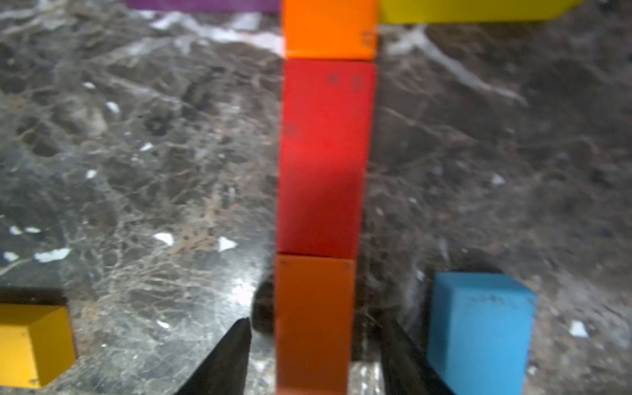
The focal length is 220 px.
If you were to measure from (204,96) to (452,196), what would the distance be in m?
0.104

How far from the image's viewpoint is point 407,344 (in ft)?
0.245

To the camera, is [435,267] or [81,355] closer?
[435,267]

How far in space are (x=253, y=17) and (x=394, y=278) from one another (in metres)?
0.110

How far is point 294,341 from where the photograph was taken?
8.5 centimetres

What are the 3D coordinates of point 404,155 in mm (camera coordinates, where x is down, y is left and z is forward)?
(-17, -35, 85)

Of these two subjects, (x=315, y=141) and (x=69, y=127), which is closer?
(x=315, y=141)

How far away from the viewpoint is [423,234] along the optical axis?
0.089 meters

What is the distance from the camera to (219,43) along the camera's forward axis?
0.085m

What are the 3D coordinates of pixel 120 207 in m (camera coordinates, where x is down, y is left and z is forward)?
(0.002, 0.085, 0.098)

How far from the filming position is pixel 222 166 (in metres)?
0.092

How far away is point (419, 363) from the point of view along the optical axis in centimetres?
6.7

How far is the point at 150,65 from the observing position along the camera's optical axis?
0.088 metres

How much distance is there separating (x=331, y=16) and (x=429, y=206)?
7.1cm

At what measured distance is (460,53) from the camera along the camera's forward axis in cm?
7.9

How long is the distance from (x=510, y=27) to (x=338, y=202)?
8.2 cm

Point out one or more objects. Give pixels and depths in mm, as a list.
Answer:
- end orange block (313, 322): 83 mm
